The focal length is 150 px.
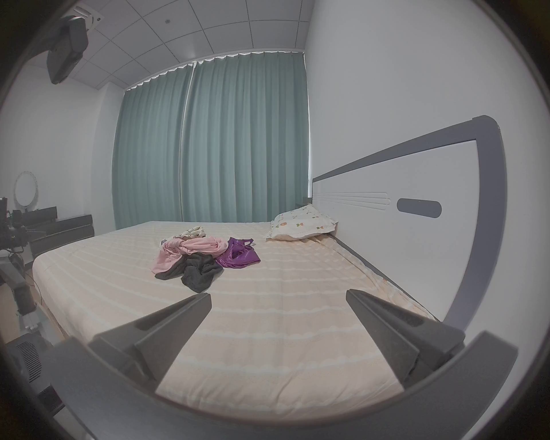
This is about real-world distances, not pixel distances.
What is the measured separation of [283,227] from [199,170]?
150.7 cm

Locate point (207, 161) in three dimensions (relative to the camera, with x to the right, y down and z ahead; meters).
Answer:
(-0.871, -0.762, 1.753)

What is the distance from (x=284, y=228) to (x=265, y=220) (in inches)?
38.92

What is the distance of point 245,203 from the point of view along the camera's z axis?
1.86 meters

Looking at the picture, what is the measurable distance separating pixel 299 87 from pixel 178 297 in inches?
94.81

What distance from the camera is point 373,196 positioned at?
49.7cm

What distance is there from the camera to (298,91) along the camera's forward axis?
1.57m

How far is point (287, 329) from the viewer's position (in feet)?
0.92

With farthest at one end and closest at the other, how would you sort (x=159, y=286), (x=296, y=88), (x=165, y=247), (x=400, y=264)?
(x=296, y=88) > (x=165, y=247) > (x=159, y=286) > (x=400, y=264)

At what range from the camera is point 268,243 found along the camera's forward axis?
85.4 cm

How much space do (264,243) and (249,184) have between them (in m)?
1.15

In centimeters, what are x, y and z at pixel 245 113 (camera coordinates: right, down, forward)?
(-36.8, -136.6, 163.7)

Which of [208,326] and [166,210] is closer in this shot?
[208,326]

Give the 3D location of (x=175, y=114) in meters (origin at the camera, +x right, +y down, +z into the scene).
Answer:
(-1.430, -1.531, 1.609)

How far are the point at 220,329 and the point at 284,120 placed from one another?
2060 mm

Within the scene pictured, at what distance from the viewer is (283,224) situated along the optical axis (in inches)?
38.40

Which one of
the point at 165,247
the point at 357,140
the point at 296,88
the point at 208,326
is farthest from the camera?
the point at 296,88

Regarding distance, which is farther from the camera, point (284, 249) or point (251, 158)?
point (251, 158)

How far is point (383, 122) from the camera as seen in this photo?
39.3 cm

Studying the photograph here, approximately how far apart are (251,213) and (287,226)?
1025mm

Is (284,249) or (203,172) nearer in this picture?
(284,249)

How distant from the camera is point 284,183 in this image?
1841mm

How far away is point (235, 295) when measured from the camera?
40.1 centimetres
